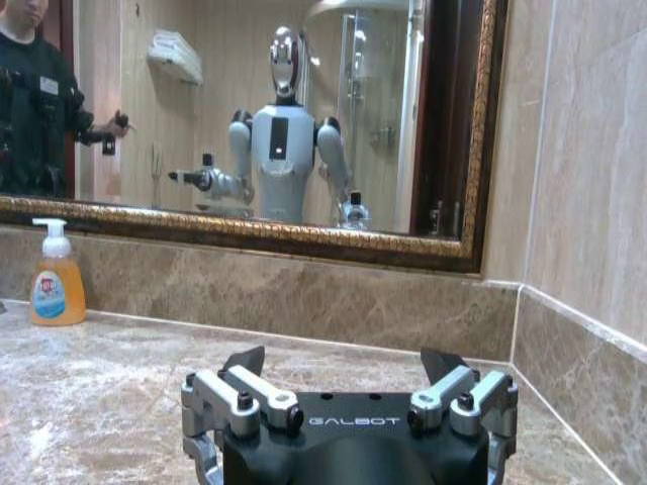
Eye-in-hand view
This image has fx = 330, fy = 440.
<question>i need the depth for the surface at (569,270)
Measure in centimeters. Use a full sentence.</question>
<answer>The distance from the camera to the surface at (569,270) is 52.8 cm.</answer>
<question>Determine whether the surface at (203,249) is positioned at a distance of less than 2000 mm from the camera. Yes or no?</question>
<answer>Yes</answer>
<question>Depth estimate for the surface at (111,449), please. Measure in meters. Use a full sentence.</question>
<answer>The estimated depth of the surface at (111,449) from the camera is 0.374 m.</answer>
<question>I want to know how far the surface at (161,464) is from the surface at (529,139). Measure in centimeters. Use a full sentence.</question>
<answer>The distance from the surface at (161,464) to the surface at (529,139) is 73.2 cm.</answer>
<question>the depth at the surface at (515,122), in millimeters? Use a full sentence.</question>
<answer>Seen from the camera, the surface at (515,122) lies at a depth of 652 mm.</answer>
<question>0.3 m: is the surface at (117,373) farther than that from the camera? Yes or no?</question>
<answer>Yes</answer>
